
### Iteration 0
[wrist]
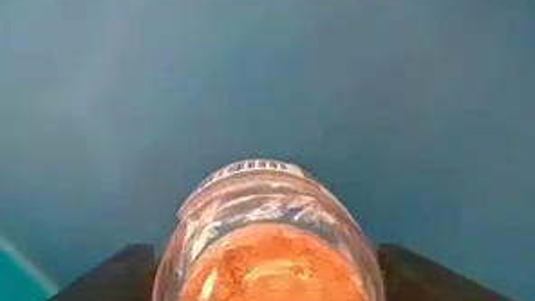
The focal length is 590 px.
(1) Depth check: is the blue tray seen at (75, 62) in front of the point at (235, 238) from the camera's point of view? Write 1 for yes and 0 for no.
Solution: 0
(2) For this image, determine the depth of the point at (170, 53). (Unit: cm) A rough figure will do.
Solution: 16 cm.

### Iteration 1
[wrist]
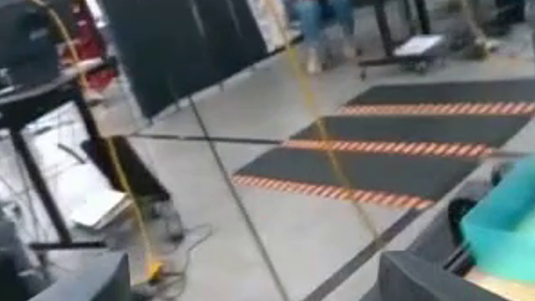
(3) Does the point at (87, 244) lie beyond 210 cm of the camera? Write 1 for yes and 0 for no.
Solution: 1
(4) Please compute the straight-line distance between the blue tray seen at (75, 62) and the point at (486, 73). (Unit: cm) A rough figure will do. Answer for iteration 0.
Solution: 11 cm.
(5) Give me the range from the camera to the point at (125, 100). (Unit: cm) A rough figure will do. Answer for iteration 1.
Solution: 605 cm.

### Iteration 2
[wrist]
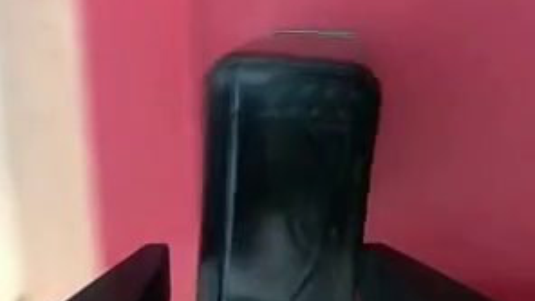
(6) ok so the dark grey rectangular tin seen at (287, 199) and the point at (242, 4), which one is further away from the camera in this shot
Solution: The point at (242, 4).
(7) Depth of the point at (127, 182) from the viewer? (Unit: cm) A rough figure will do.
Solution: 19 cm.
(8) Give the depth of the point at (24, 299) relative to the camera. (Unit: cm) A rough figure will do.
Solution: 21 cm.
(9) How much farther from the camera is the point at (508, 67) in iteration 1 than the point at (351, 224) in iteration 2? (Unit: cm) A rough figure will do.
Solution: 420 cm.

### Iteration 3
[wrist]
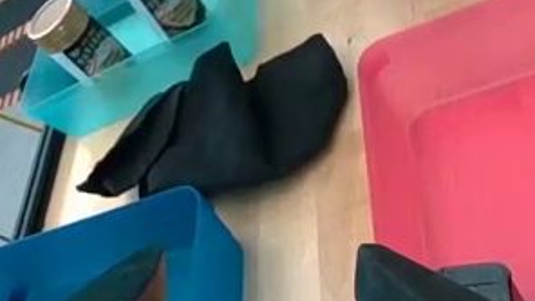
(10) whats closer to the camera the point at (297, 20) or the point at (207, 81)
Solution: The point at (207, 81).
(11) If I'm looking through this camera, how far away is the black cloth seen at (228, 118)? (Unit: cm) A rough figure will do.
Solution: 43 cm.
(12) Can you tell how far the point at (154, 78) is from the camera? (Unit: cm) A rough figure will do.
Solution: 54 cm.

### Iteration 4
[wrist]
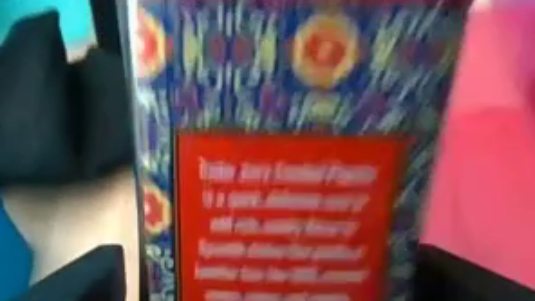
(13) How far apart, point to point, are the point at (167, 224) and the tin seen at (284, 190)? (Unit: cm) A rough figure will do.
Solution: 2 cm.
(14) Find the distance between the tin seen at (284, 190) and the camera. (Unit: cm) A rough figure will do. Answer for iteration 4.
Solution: 8 cm.

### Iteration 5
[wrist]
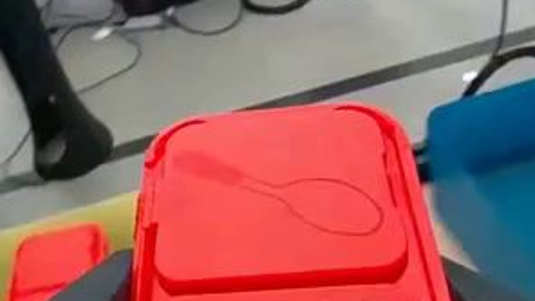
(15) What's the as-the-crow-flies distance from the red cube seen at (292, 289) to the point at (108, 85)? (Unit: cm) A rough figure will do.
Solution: 199 cm.
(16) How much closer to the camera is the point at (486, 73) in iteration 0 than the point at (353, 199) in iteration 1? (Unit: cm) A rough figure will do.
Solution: 266 cm.
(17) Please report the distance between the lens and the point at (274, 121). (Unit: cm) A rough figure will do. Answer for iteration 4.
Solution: 8 cm.
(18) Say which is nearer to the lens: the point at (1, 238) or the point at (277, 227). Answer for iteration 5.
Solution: The point at (277, 227).
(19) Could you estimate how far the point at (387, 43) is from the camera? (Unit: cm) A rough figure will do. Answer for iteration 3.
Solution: 37 cm.
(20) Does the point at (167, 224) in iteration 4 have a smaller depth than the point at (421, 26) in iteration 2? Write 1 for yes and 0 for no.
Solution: 1
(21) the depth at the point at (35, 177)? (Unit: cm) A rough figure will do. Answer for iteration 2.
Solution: 20 cm.
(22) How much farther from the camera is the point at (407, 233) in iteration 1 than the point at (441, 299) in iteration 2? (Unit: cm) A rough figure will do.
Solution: 251 cm.
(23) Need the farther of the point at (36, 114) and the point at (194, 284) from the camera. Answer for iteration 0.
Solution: The point at (36, 114).
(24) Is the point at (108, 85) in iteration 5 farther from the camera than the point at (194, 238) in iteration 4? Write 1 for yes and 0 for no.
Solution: 1
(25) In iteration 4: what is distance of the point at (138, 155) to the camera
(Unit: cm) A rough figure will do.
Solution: 8 cm.
